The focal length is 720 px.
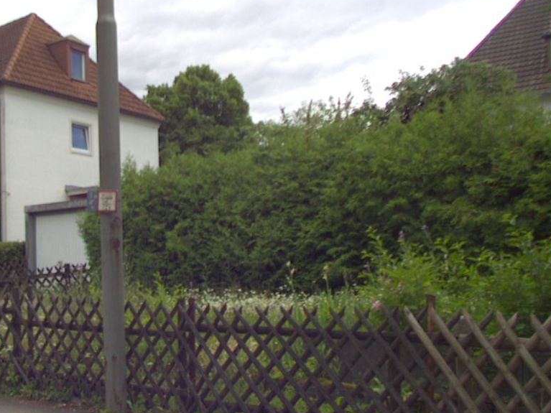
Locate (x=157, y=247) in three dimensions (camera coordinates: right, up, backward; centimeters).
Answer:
(-185, -62, -1127)

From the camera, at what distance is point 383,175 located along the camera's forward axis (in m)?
10.4

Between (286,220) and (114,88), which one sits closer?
(114,88)

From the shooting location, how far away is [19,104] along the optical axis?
22.8m

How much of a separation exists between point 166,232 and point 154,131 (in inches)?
738

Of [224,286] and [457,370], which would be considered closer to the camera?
[457,370]

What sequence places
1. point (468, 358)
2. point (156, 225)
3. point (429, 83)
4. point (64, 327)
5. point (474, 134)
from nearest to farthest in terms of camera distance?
1. point (468, 358)
2. point (64, 327)
3. point (474, 134)
4. point (156, 225)
5. point (429, 83)

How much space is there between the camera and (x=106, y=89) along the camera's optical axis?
657cm

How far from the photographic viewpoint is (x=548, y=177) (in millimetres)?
8866

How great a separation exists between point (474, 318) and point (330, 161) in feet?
18.4

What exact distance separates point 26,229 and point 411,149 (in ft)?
41.5

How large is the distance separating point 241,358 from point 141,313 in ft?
3.59

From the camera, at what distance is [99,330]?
22.1ft

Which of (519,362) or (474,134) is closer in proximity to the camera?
(519,362)

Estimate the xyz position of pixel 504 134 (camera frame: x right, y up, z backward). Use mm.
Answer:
(2668, 824, -9674)

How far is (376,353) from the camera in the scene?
18.1ft

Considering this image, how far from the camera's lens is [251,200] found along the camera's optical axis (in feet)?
35.5

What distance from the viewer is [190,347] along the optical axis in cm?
758

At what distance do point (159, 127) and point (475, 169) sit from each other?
70.7 ft

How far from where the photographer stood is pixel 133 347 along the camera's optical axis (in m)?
6.53

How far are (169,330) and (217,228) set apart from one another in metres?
4.60

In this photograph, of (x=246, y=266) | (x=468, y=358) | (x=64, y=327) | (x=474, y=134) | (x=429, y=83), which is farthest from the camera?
(x=429, y=83)

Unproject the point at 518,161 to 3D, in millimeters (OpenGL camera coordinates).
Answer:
(2699, 484, -9225)
